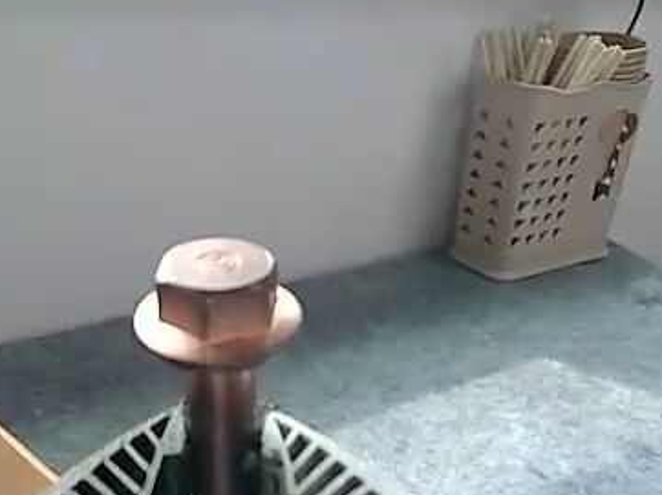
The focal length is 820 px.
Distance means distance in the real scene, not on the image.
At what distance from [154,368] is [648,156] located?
56.3cm

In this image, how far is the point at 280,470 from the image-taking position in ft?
0.369

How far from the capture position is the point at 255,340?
4.26 inches

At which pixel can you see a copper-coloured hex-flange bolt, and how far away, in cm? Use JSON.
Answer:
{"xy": [216, 304], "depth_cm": 10.4}

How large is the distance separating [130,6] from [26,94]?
8.2cm

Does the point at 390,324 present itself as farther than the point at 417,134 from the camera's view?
No

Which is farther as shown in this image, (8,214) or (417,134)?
(417,134)

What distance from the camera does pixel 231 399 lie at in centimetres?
11.4

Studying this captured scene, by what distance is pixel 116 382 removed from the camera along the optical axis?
49.2cm

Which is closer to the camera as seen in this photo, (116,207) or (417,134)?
(116,207)

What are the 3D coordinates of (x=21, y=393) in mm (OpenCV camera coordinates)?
(-183, 86, 470)

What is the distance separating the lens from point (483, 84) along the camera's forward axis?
67.7 centimetres

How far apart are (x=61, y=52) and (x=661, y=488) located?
417mm

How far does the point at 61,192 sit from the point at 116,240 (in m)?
0.053

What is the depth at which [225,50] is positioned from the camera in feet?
1.786

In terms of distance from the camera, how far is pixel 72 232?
0.523 metres

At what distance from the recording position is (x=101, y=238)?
0.536 m

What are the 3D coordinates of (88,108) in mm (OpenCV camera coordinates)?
(-148, -85, 501)
